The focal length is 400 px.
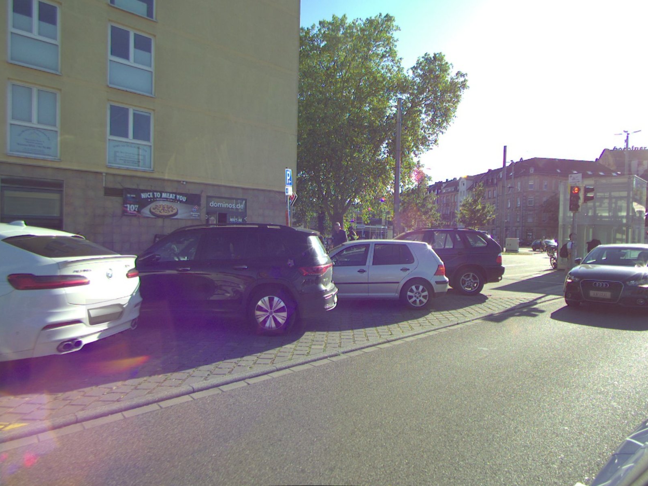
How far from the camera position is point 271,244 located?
6.27 meters

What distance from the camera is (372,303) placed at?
8.85m

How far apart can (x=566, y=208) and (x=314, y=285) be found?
17760 millimetres

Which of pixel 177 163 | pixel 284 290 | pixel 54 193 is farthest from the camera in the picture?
pixel 177 163

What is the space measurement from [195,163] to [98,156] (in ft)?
11.7

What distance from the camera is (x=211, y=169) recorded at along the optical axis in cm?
1652

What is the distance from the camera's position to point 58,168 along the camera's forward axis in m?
13.0

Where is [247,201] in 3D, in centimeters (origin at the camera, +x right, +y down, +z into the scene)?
(-340, -176, 1777)

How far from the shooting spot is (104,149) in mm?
13787

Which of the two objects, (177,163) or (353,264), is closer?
(353,264)

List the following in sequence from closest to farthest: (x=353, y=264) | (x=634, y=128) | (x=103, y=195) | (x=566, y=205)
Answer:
(x=353, y=264) < (x=103, y=195) < (x=566, y=205) < (x=634, y=128)

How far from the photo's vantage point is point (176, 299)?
6.14 metres

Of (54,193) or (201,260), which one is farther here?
(54,193)

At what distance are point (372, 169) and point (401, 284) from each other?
73.1 ft

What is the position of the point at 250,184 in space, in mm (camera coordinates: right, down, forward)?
(-3293, -2526, 17773)

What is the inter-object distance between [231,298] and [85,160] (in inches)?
415

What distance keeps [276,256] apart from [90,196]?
34.8 feet

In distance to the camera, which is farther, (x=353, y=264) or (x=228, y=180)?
(x=228, y=180)

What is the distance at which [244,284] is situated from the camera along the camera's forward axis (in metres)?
6.20

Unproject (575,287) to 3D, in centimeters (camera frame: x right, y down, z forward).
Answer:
(553, 95, 898)

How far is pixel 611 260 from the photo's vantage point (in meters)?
9.17

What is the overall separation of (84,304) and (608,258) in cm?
1152

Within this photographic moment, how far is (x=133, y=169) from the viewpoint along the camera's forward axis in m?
14.5
